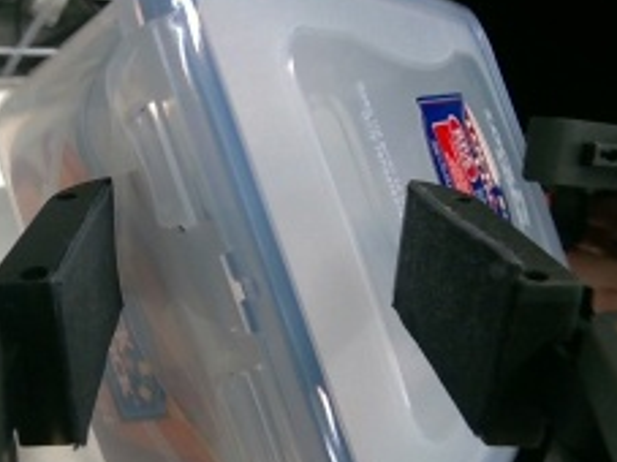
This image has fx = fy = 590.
In terms of distance to the camera, which is greater: pixel (20,205) or pixel (577,322)?
1) pixel (577,322)
2) pixel (20,205)
2) pixel (20,205)
Which has the larger depth value, pixel (159,349) or pixel (66,338)?
1) pixel (66,338)
2) pixel (159,349)
2) pixel (159,349)
What's the distance from my viewpoint to pixel (379,237)?
1) 0.08 meters
2) 0.16 meters
2) 0.16 meters
How far from the camera would you say pixel (243,63) is?
1) 0.08 meters
2) 0.12 meters
2) 0.12 meters
Work out how far pixel (371,262) is from the camera's viewpoint.
1) 0.15 meters
2) 0.10 meters
1) 0.15 meters
Measure the straight-line distance from pixel (577,322) to pixel (20,205).
1) 0.12 meters
2) 0.09 meters
1) 0.12 meters
